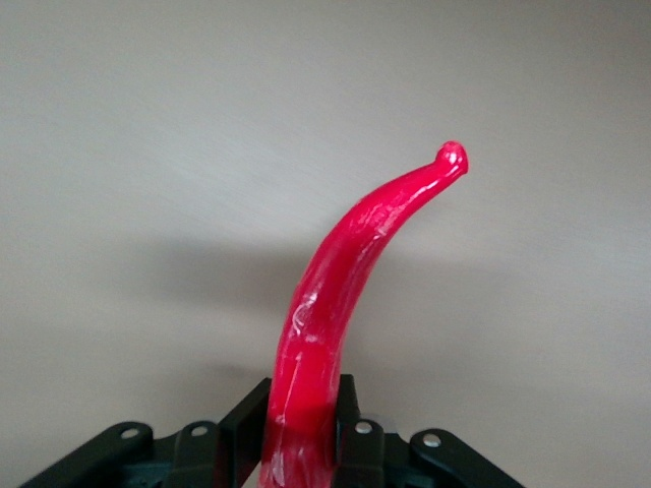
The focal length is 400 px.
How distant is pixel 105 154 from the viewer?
19.1 cm

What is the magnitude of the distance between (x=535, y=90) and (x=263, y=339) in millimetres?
191

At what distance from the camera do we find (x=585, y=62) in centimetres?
20.6

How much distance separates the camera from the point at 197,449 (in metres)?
0.10

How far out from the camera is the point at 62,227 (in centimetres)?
19.1

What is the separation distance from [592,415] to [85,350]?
0.27 metres

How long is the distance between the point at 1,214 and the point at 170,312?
0.306ft

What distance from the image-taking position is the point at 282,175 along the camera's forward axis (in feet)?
0.65

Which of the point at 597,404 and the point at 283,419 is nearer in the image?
the point at 283,419

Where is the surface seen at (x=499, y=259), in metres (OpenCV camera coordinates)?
(0.091, 0.006, 0.208)

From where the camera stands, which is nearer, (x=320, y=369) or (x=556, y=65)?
(x=320, y=369)

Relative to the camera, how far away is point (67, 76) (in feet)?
0.62

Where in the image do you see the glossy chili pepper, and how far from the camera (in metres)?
(336,306), 0.131 metres

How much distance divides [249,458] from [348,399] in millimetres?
38

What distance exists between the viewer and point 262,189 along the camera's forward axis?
0.20m

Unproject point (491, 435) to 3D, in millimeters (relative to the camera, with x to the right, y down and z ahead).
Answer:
(88, 101, 212)

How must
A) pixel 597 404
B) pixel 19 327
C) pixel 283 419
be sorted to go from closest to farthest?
pixel 283 419, pixel 19 327, pixel 597 404

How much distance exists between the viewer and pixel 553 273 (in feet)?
0.69
